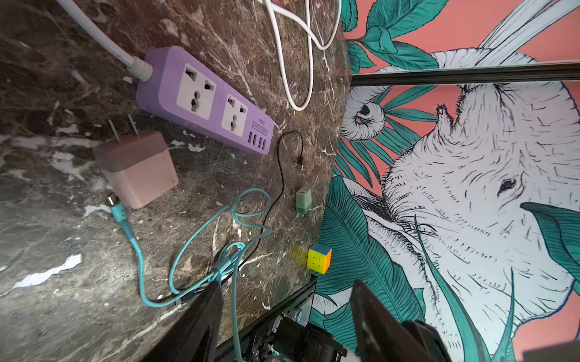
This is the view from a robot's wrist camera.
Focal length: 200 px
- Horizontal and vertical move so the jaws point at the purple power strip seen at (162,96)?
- That's 9.2 cm to the left and 6.9 cm up.
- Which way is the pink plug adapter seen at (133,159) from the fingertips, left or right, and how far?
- Should be 10.7 cm to the left.
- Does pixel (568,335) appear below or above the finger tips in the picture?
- Pixel (568,335) appears below the finger tips in the picture.
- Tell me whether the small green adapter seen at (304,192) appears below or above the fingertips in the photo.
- In the photo, the small green adapter seen at (304,192) is above the fingertips.
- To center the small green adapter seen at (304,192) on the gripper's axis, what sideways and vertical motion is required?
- The alignment correction needed for the small green adapter seen at (304,192) in the tool frame is 4.6 cm to the right and 15.4 cm down.
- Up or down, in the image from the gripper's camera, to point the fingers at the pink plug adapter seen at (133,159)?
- Should be up.
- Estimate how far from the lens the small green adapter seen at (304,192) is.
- Depth: 46.4 cm.
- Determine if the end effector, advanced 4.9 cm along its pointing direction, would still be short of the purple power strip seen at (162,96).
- yep
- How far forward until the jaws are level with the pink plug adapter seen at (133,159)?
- Something like 7.2 cm.
